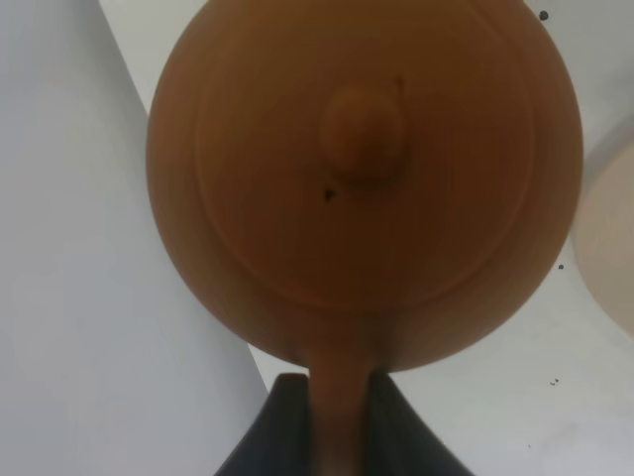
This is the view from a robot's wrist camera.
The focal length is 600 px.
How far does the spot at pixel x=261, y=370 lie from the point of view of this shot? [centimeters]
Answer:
34.2 centimeters
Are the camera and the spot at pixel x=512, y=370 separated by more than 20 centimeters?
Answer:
Yes
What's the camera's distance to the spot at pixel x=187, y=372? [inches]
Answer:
13.5 inches
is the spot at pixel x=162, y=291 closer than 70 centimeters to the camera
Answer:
Yes
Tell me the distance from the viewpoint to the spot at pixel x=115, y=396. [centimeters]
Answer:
34.0 centimeters
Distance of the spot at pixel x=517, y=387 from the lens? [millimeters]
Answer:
260 millimeters
